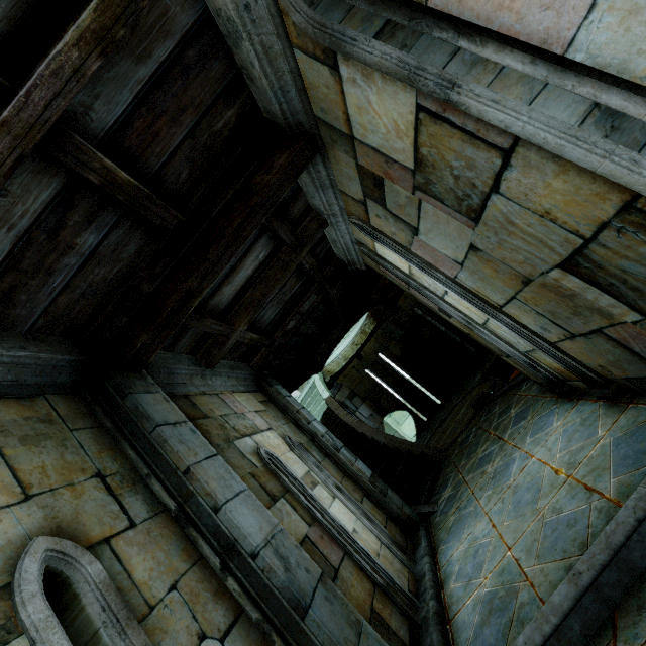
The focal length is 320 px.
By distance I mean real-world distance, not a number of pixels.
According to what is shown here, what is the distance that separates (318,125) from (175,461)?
10.7 ft

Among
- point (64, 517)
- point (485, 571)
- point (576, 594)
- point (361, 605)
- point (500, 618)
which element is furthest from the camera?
point (485, 571)

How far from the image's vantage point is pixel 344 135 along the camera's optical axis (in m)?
2.85

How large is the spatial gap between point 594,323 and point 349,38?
2770 millimetres

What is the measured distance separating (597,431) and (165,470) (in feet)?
13.7

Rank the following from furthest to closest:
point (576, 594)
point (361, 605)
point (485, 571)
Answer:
1. point (485, 571)
2. point (361, 605)
3. point (576, 594)

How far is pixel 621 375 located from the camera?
3092 millimetres

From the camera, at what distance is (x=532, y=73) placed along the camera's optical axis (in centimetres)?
134

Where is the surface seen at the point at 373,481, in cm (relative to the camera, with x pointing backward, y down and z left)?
(-572, 282, -90)

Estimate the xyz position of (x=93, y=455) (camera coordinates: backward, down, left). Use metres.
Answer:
(-2.39, 0.98, 1.70)

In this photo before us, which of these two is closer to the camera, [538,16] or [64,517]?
[538,16]

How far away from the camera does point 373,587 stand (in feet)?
11.1

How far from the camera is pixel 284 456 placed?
4574 millimetres

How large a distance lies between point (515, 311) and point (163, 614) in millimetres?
3848

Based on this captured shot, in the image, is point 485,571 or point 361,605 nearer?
point 361,605

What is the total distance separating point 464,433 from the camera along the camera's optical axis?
7676mm

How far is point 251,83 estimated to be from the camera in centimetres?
280

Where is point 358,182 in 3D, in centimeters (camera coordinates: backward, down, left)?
(-346, -151, -38)

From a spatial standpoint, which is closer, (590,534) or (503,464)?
(590,534)

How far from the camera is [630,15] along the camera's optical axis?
1042 millimetres

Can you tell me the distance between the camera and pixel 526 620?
96.5 inches

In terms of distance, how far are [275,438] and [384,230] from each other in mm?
3384

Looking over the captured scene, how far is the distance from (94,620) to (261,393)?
4692 millimetres
